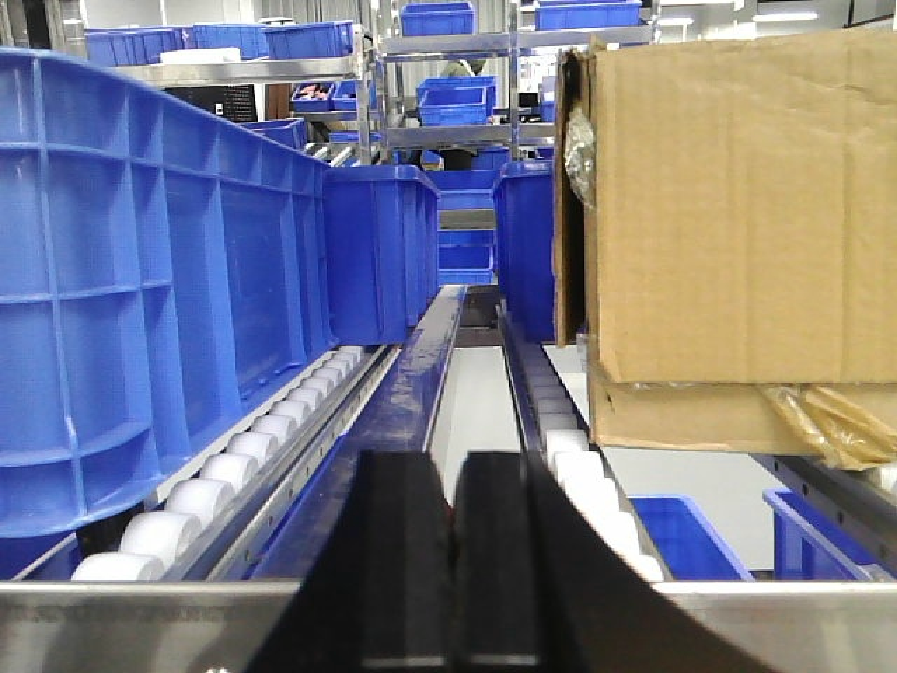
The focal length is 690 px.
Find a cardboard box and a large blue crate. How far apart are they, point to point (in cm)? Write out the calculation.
Cardboard box: at (733, 255), depth ≈ 32.7 cm
Large blue crate: at (379, 206), depth ≈ 65.5 cm
Difference in the image plane ≈ 21.1 cm
Depth difference = 65.5 − 32.7 = 32.8 cm
Total distance = √(difference in the image plane² + depth difference²) = √(21.1² + 32.8²) = 39.0 cm
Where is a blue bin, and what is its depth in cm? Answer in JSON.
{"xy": [693, 550], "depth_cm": 114.9}
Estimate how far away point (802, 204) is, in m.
0.320
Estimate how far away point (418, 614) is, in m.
0.071
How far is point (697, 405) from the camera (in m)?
0.343
